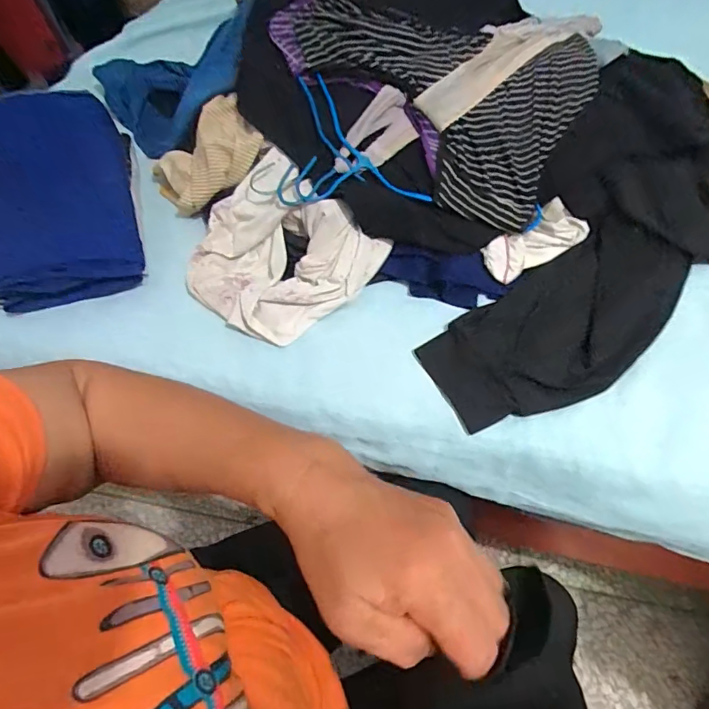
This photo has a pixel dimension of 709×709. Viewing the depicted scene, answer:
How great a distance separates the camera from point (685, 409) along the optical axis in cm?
49.1

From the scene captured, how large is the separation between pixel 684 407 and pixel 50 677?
548 millimetres

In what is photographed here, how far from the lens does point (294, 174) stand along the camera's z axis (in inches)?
23.36

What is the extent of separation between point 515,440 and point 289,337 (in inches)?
10.39

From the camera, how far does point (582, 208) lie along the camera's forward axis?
2.003ft

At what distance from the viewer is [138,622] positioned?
25.5 cm

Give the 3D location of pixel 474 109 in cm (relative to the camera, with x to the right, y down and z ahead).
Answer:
(15.3, -31.3, 62.4)

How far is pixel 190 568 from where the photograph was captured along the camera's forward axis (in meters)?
0.31

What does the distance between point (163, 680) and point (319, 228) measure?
455mm

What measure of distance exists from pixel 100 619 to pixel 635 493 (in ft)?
1.52

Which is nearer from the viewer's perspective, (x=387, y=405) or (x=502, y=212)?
(x=387, y=405)

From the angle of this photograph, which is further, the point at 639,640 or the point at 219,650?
the point at 639,640

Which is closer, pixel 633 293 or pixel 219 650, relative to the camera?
pixel 219 650

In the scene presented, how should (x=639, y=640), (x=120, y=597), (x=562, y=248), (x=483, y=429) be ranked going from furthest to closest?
(x=639, y=640), (x=562, y=248), (x=483, y=429), (x=120, y=597)

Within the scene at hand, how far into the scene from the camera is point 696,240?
0.61 m

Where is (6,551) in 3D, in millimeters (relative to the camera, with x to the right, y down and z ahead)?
(-163, 92, 229)

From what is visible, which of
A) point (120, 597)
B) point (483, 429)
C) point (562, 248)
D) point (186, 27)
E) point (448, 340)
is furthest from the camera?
point (186, 27)

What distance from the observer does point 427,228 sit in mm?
586

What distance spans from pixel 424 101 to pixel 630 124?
0.27 m

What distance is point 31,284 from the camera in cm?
54.6

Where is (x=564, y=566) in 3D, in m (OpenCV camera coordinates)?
(0.398, 0.403, 0.928)

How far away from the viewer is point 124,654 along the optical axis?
23.9 cm

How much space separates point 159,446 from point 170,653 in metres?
0.12
